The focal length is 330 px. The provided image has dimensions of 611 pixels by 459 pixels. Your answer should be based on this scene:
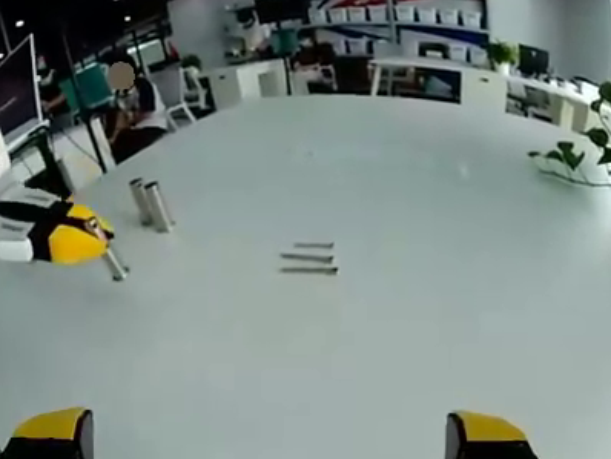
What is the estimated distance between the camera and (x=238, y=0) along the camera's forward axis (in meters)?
4.54

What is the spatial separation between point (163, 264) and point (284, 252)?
0.13 meters

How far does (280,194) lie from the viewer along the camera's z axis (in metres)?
0.44

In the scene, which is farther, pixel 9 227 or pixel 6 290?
pixel 6 290

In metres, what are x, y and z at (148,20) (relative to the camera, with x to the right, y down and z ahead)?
(-2.469, -3.741, 4.283)

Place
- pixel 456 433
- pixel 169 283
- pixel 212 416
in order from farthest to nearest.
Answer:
1. pixel 169 283
2. pixel 212 416
3. pixel 456 433

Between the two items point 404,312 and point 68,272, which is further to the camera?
point 68,272

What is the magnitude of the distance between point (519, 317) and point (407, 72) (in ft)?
16.01

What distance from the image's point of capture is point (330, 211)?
1.275ft

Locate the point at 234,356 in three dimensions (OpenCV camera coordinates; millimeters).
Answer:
(-51, 94, 222)

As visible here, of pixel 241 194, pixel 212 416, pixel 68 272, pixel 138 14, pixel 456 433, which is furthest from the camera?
pixel 138 14

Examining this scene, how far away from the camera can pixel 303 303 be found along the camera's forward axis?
10.45 inches

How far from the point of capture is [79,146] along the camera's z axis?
1.78 metres

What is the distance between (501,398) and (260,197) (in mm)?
367

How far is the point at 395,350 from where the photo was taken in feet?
0.71

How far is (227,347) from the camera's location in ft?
0.76

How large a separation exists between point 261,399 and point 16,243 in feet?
0.73

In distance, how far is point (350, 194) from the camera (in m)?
0.42

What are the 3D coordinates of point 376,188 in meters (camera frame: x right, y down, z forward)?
(0.097, -0.057, 0.432)

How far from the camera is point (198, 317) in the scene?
25.9 centimetres

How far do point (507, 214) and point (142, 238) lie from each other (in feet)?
1.55

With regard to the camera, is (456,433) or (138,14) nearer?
(456,433)

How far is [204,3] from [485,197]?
19.437 feet
